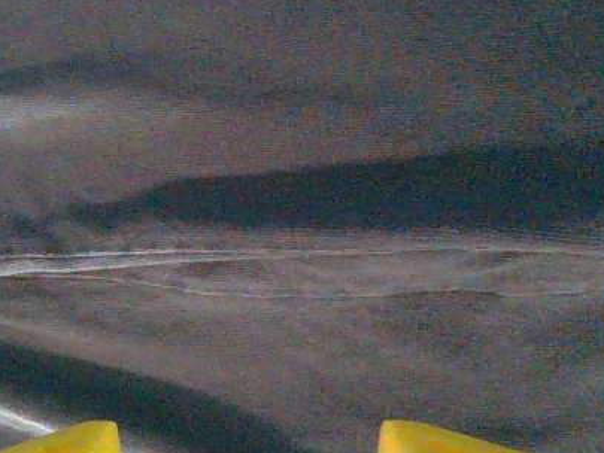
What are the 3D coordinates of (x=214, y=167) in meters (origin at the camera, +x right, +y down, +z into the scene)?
(-0.027, -0.018, 0.176)

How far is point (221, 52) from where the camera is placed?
16.5cm

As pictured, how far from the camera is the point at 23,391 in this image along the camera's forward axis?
20.7 cm

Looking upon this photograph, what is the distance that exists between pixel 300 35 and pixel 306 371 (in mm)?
103

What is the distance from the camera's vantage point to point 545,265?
0.160m

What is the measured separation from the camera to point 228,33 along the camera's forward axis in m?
0.163

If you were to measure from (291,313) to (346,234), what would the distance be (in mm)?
35

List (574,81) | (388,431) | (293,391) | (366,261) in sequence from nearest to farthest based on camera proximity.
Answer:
(388,431) → (574,81) → (366,261) → (293,391)

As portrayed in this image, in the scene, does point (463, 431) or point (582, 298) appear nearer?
point (582, 298)

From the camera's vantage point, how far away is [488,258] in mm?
163

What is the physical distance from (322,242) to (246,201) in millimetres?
26

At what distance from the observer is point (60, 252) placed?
18.9cm

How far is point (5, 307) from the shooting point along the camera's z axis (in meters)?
0.208

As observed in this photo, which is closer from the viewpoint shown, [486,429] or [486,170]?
[486,170]

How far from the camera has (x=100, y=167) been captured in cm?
18.6

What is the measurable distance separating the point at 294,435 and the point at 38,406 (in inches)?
3.73

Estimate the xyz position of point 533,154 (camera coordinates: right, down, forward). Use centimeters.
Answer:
(5.7, -1.8, 15.3)

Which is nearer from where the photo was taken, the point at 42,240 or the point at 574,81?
the point at 574,81

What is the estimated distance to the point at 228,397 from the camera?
20.1 cm

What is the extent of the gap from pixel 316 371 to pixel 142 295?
64 mm

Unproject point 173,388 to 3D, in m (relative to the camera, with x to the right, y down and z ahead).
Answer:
(-0.046, 0.057, 0.203)

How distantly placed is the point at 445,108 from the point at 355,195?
3.2cm

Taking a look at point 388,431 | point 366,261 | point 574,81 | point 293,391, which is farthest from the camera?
point 293,391
